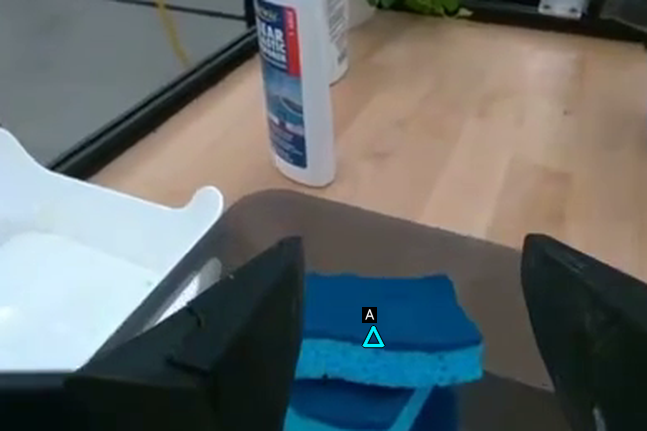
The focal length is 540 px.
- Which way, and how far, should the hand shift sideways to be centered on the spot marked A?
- Maybe 5mm to the left.
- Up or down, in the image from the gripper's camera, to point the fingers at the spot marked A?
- Down, in the image.
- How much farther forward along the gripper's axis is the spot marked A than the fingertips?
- About 68mm, forward only.
